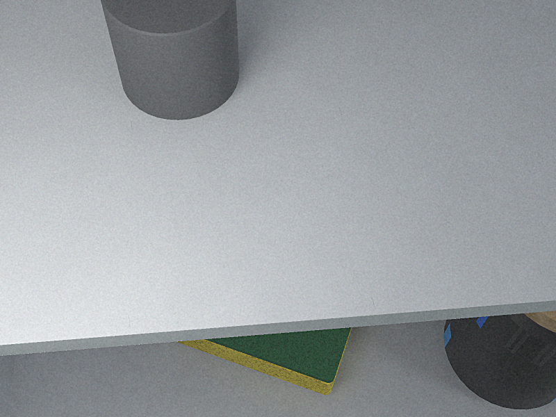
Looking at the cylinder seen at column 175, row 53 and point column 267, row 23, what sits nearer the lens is the cylinder seen at column 175, row 53.
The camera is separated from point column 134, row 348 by 48 cm.
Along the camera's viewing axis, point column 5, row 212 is 28 cm out.
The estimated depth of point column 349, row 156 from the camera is 29 cm.
